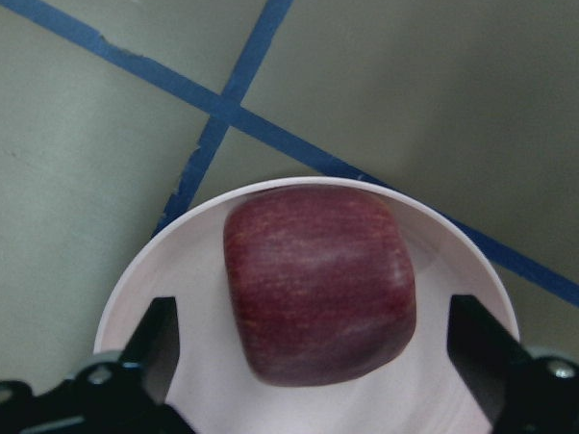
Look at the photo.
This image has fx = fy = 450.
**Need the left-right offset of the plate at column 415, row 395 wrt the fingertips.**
5.8 cm right.

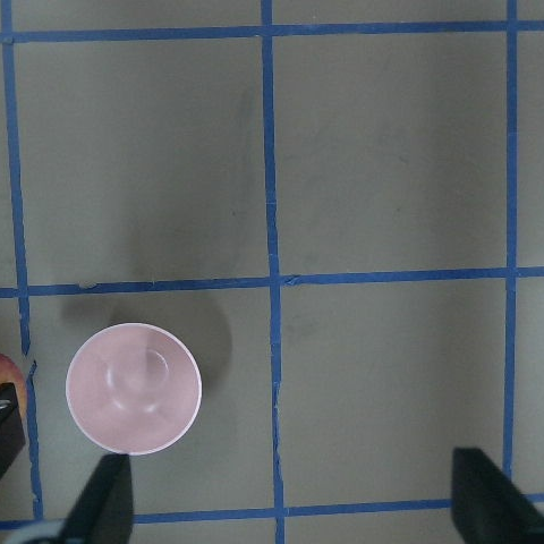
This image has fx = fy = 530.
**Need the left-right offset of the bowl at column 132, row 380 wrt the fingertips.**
13.1 cm left.

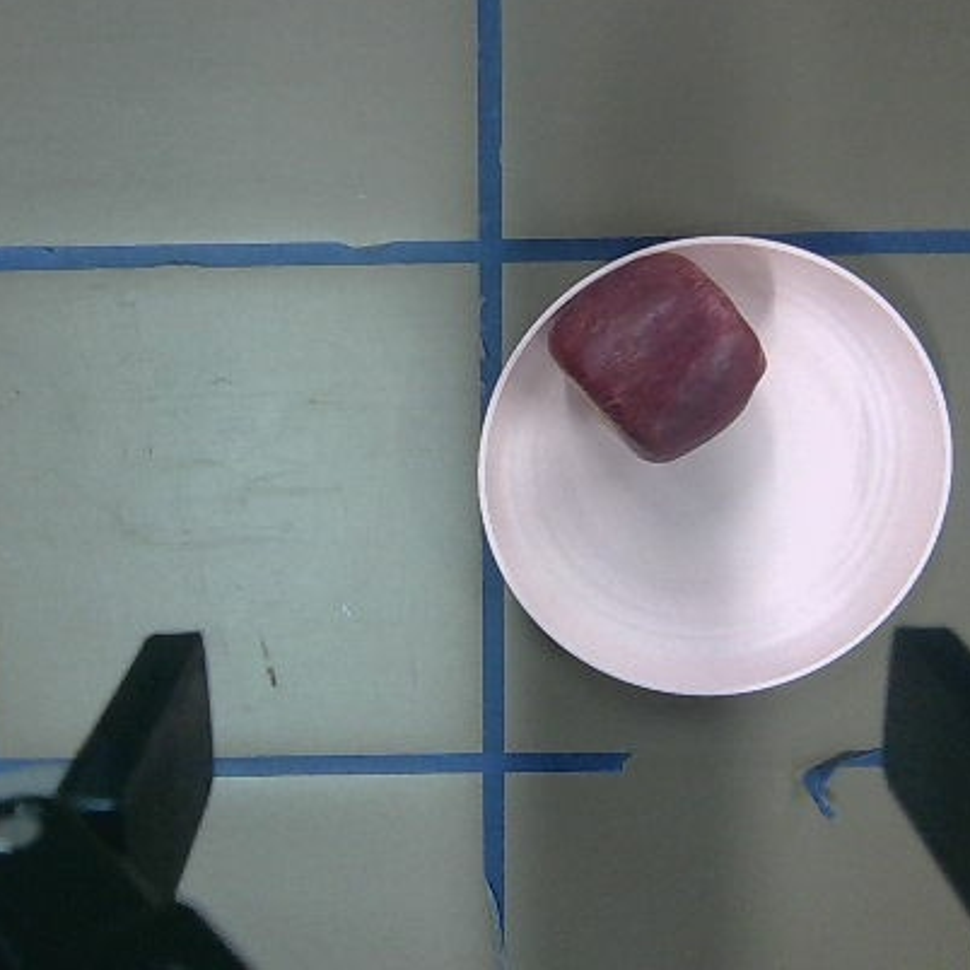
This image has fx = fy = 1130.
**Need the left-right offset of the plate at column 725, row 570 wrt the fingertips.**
9.7 cm right.

